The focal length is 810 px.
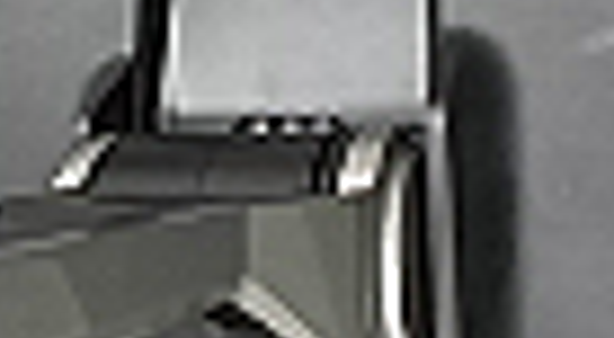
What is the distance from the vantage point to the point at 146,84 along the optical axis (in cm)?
51.7

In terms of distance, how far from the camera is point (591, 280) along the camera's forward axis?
39.0 centimetres

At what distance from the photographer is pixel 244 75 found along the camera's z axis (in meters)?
0.507

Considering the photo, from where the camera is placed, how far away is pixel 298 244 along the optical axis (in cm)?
30.1

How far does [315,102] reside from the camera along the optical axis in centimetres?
48.4

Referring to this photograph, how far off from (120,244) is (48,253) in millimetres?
25

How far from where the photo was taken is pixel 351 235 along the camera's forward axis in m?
0.333

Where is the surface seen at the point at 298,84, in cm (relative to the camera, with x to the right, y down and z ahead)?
(-0.6, -5.2, 49.1)

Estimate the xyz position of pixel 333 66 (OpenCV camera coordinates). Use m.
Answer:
(0.016, -0.062, 0.483)

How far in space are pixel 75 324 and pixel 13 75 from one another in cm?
37.9

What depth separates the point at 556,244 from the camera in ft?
1.295

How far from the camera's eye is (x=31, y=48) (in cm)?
53.7

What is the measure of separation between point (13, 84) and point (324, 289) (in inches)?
12.46

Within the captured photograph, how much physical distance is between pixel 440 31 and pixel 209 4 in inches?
6.85

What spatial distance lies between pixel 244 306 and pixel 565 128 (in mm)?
198

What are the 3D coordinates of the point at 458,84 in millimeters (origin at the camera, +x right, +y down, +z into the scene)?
(77, -44, 414)

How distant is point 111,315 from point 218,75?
0.314 meters

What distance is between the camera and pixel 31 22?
0.538 meters
